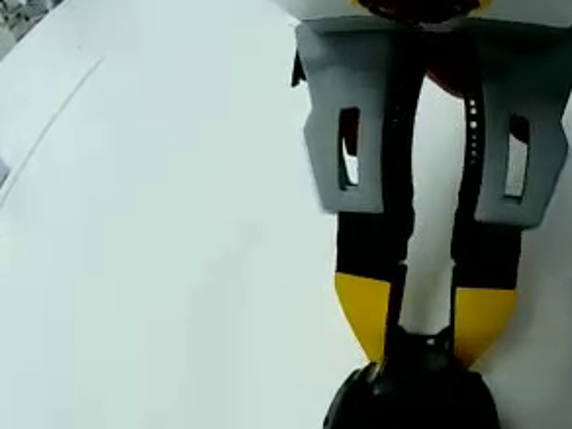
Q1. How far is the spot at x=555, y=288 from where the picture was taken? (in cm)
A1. 15.7 cm

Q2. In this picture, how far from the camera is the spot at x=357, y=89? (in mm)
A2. 129 mm

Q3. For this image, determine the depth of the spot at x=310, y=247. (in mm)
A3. 207 mm

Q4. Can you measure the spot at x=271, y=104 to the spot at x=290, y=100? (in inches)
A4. 0.6 in

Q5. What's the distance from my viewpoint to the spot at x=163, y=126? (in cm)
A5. 31.8 cm

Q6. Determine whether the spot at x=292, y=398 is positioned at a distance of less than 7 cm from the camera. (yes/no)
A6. no

